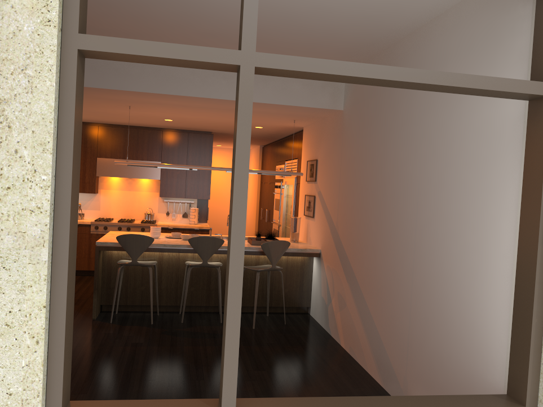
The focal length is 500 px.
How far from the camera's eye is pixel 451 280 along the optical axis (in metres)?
3.32

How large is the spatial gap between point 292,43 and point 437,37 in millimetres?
1407

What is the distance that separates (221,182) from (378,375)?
897 centimetres

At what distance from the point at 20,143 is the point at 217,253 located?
418 cm

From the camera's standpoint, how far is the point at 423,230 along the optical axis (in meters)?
3.74

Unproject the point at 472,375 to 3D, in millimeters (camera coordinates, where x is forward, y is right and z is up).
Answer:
(3036, 1226, -1049)

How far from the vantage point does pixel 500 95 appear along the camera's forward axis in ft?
8.15

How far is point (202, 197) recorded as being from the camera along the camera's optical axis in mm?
8969

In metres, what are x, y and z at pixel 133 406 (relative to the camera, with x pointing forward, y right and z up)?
(2.24, -0.62, -0.91)

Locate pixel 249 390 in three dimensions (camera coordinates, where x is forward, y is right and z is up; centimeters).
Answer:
(408, -18, -153)

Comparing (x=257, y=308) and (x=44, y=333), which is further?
(x=257, y=308)

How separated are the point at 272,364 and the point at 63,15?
360 centimetres

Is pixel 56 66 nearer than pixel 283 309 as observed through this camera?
Yes

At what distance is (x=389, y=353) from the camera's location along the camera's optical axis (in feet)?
13.8

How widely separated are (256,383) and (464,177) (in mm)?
2397

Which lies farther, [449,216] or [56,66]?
[449,216]

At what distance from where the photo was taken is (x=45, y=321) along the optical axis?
6.73 ft

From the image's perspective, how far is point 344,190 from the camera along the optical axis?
5.53 meters

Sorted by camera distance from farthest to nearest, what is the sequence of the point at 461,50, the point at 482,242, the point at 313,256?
the point at 313,256 > the point at 461,50 > the point at 482,242

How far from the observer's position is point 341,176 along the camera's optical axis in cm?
565

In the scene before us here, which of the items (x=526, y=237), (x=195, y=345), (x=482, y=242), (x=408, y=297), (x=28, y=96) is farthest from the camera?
(x=195, y=345)

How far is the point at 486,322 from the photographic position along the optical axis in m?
2.93

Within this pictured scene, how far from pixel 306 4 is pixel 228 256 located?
220 cm
